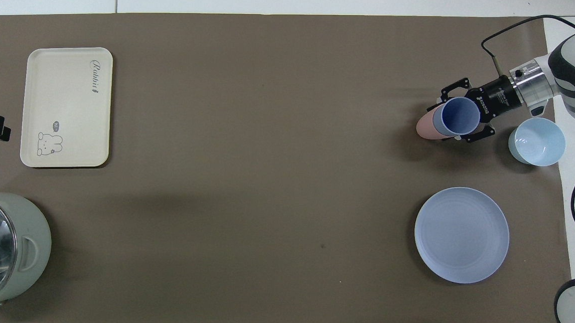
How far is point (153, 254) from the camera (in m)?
0.837
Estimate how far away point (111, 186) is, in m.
0.845
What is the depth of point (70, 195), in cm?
84.6
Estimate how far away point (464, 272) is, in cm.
81.8
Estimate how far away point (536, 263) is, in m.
0.830
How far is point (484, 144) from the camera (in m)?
0.857
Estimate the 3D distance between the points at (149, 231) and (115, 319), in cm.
21.4
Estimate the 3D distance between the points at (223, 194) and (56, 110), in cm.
47.6
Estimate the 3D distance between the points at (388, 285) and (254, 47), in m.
0.677
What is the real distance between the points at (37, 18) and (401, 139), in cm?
99.6
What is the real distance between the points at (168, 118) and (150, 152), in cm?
9.8
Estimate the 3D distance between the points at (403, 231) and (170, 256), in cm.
57.2
